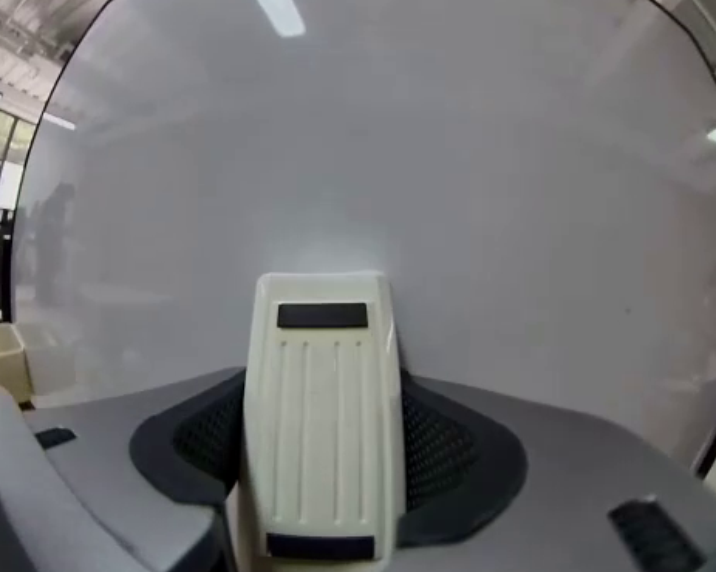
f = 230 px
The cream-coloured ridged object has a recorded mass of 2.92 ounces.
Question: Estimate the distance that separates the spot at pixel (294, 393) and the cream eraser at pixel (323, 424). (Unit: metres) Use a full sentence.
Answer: Measured point to point, the spot at pixel (294, 393) and the cream eraser at pixel (323, 424) are 0.016m apart.

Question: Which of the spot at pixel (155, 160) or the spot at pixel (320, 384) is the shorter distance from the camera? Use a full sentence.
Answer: Of the two, the spot at pixel (155, 160) and the spot at pixel (320, 384), the one nearest the camera is the spot at pixel (320, 384).

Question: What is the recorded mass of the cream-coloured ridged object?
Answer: Its recorded mass is 2.92 ounces.

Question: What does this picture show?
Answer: A cream-coloured ridged plastic object with a dark strip near each end sits between the dark textured fingers of a gripper, in front of a glossy grey-white surface.

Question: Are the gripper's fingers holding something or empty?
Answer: The gripper's fingers are holding something between them.

